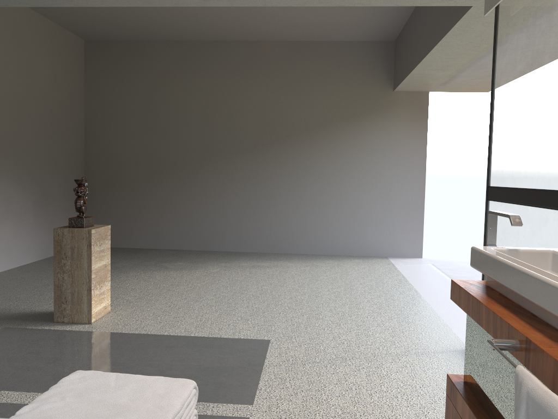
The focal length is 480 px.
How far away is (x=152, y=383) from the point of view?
1123 millimetres

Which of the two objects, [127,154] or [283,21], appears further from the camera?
[127,154]

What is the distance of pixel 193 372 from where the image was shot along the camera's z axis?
2722 mm

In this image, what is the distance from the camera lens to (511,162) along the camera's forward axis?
187 inches

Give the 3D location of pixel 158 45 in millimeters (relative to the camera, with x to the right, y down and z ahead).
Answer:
(-1725, -2272, 6907)

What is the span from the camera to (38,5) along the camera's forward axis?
3526mm

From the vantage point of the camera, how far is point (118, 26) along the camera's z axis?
6.29m

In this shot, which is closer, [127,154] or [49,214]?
[49,214]

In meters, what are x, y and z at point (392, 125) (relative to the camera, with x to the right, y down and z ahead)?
(1.58, -1.11, 6.73)

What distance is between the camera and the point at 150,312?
12.7ft

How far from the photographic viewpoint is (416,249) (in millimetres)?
6812

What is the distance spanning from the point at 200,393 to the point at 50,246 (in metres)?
4.57

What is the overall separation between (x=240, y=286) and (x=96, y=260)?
5.33 feet

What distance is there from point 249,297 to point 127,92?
405cm

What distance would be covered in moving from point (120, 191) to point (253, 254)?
2.18m

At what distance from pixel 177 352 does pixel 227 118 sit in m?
4.42

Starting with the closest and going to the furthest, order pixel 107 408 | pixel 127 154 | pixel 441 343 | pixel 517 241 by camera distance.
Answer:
pixel 107 408 → pixel 441 343 → pixel 517 241 → pixel 127 154

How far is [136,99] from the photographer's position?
698cm

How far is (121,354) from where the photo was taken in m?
2.96

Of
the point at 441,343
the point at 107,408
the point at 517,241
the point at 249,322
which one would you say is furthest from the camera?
the point at 517,241

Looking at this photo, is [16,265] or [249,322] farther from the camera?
[16,265]

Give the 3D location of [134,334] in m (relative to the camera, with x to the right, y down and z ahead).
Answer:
(-1.00, 0.90, 3.34)

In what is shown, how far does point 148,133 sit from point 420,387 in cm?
551
